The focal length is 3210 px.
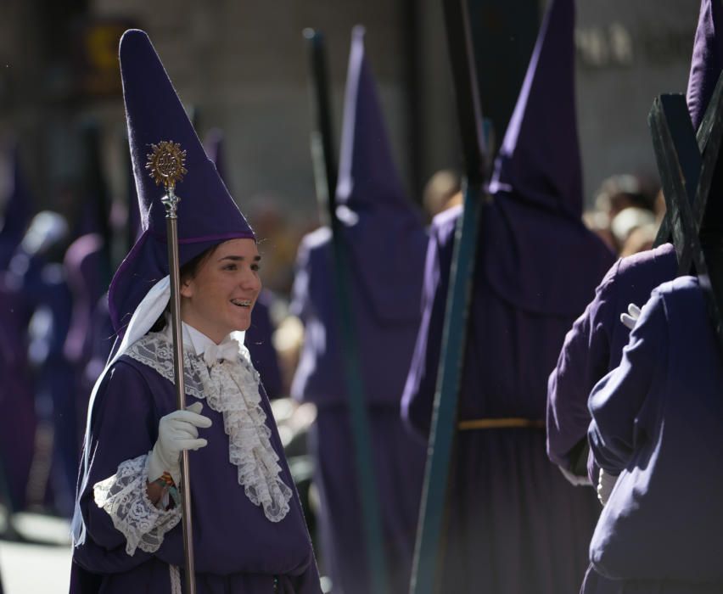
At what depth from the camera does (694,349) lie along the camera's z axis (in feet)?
21.8

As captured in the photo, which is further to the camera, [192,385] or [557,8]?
[557,8]

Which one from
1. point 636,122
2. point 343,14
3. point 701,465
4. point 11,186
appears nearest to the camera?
point 701,465

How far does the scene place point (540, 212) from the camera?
11203mm

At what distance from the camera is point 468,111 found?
1037 cm

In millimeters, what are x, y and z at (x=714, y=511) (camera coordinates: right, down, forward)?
(725, 440, 6586)

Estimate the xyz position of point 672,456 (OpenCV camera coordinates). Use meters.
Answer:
(0.64, 0.33, 6.59)

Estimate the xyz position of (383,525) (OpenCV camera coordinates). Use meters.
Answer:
(0.11, 1.10, 15.41)

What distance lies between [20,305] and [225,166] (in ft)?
27.2

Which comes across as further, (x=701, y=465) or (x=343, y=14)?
(x=343, y=14)

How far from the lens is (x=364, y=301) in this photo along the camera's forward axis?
15.1 meters

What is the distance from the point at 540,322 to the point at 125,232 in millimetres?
4575

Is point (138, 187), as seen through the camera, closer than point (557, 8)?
Yes

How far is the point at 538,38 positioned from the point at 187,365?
14.4 ft

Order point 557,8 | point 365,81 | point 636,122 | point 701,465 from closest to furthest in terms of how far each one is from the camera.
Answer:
point 701,465
point 557,8
point 365,81
point 636,122

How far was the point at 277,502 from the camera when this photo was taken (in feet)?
23.6

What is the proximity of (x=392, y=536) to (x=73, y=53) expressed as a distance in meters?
23.2

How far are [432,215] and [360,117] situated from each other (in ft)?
5.57

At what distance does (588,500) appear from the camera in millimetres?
11164

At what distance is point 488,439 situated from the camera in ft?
36.6

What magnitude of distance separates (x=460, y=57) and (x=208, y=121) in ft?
81.1

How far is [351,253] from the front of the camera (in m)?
15.0

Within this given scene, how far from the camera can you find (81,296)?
2055 cm
